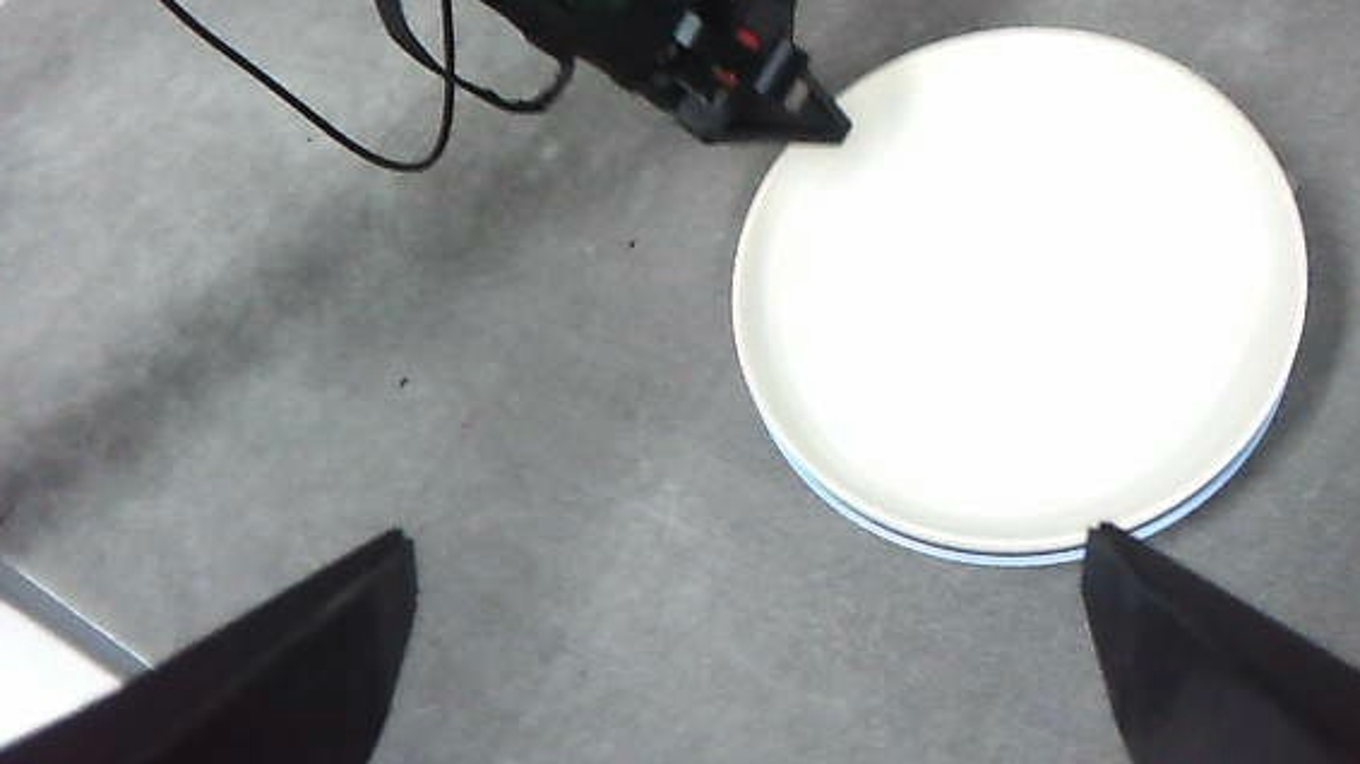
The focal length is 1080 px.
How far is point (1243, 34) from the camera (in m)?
0.470
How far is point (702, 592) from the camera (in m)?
0.410
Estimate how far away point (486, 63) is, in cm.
58.6
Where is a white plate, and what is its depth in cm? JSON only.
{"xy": [1022, 306], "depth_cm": 42.5}
